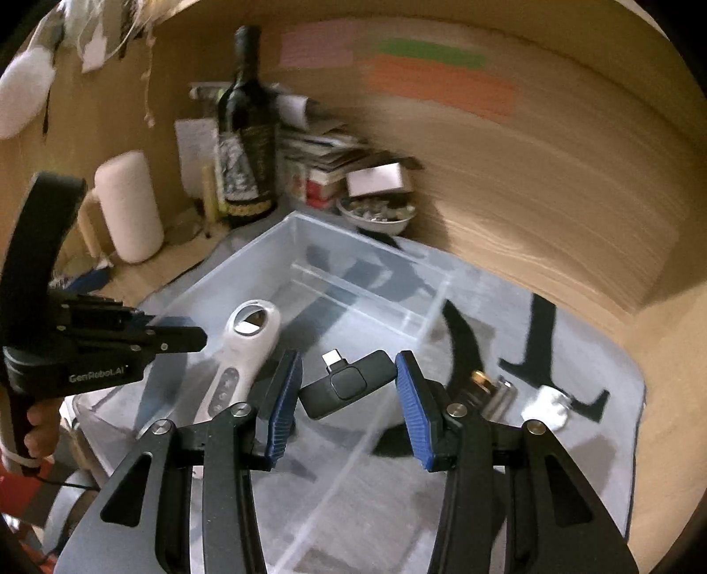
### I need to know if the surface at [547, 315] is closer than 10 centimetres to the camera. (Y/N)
N

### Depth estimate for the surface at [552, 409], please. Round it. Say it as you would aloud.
eighteen centimetres

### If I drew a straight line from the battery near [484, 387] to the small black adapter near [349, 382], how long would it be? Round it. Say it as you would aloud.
sixteen centimetres

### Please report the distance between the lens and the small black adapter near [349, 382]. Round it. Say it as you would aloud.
eleven centimetres

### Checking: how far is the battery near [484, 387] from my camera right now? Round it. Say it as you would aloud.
twenty-one centimetres

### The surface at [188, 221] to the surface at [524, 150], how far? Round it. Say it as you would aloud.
fifty-three centimetres

